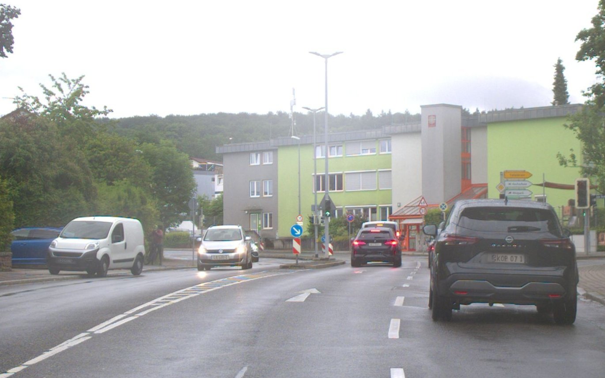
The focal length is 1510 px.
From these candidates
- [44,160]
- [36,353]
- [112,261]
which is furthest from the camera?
[44,160]

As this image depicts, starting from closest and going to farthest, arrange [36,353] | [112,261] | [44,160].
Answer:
[36,353] → [112,261] → [44,160]

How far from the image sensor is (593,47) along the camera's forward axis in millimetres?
49466

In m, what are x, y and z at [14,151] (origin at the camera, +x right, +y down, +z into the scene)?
(-9.86, -1.27, 51.64)

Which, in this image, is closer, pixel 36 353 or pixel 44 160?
pixel 36 353

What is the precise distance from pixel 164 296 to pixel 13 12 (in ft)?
47.9

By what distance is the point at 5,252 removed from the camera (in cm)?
4270

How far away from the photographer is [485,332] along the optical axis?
18.4m

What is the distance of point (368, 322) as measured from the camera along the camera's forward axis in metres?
19.0

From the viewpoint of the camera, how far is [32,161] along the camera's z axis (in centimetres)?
5157

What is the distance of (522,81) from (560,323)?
185 feet

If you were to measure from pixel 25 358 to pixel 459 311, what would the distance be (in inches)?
255

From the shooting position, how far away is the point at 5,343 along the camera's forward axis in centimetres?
1593

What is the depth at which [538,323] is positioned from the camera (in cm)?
1881

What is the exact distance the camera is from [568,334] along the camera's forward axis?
1840 cm

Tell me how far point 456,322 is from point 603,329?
6.00ft

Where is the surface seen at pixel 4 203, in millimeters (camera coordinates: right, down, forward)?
(-8589, 419, 43453)

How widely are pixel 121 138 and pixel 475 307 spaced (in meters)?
57.4

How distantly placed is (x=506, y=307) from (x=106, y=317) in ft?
16.8

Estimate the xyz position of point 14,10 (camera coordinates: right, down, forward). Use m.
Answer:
(-6.95, -4.27, 36.35)

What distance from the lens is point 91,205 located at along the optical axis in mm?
52941

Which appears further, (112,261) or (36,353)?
(112,261)
